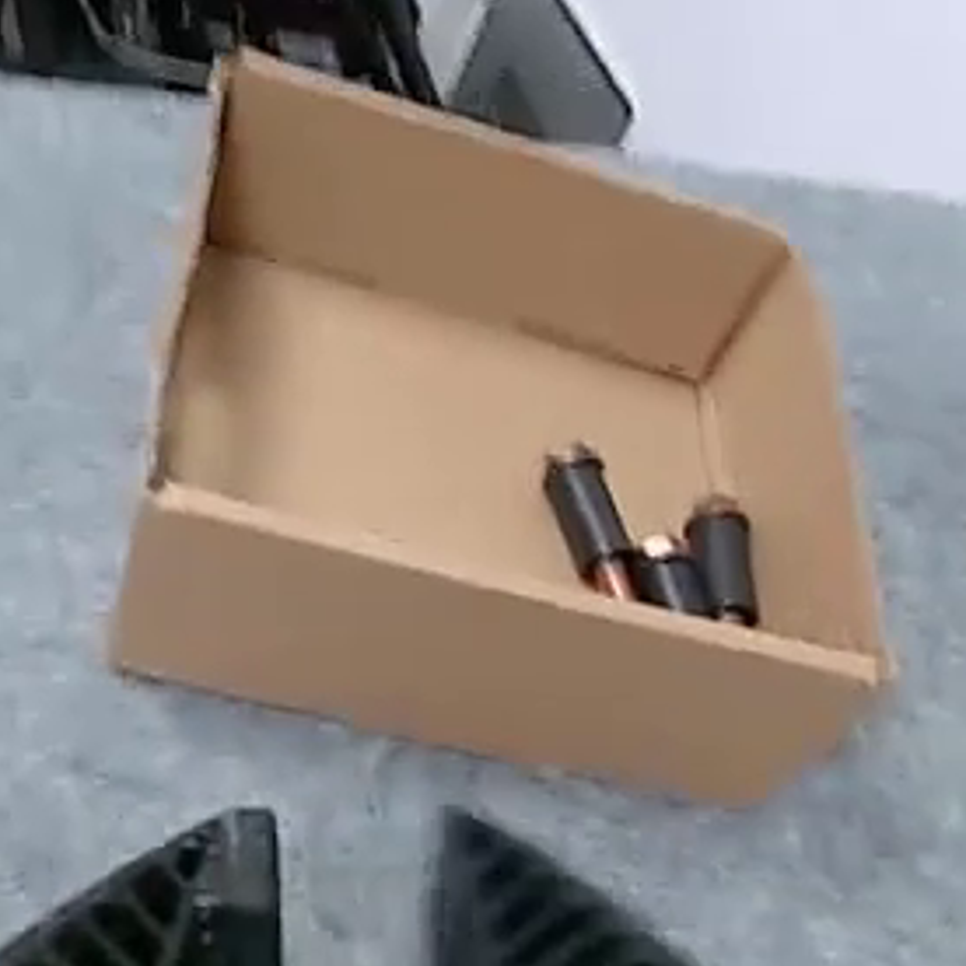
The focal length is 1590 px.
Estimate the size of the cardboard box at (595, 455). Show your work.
Real size ≈ 20.6 cm
Opposite edges: (163, 361), (860, 513)
Size in the image = sqrt((860 - 163)^2 + (513 - 361)^2) = 713 px
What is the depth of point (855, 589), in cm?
40.1
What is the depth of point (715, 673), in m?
0.384
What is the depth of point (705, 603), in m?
0.441
